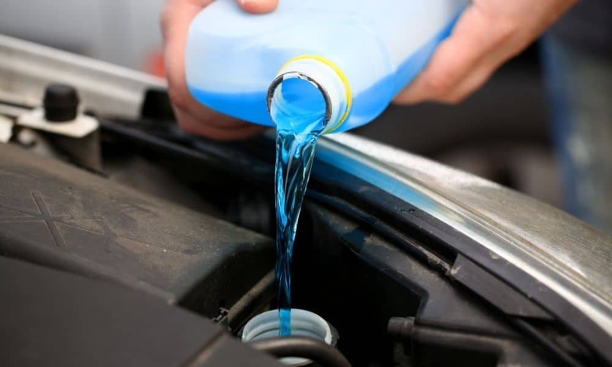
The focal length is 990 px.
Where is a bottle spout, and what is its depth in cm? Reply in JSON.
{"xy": [310, 92], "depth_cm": 59.1}
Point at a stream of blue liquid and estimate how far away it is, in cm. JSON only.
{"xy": [292, 174], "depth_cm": 60.3}
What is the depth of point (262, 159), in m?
0.684
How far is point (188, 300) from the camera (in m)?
0.530
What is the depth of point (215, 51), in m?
0.624
